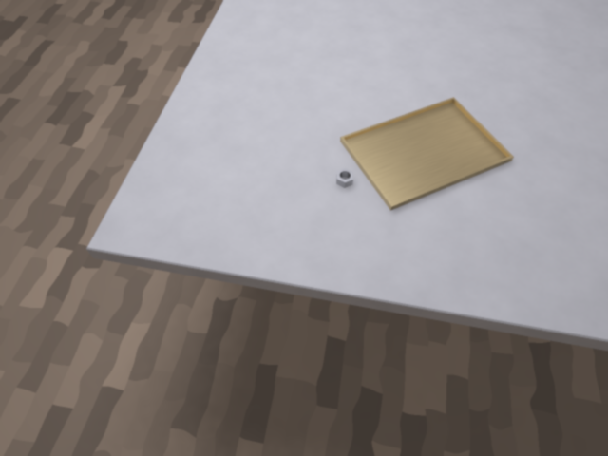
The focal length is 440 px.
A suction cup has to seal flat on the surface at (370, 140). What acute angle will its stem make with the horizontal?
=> Roughly 90°.
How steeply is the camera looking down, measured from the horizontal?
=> Roughly 56°.
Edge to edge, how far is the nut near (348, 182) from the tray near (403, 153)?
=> Roughly 19 millimeters.
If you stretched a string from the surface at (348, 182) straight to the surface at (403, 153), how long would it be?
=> Roughly 116 millimeters.
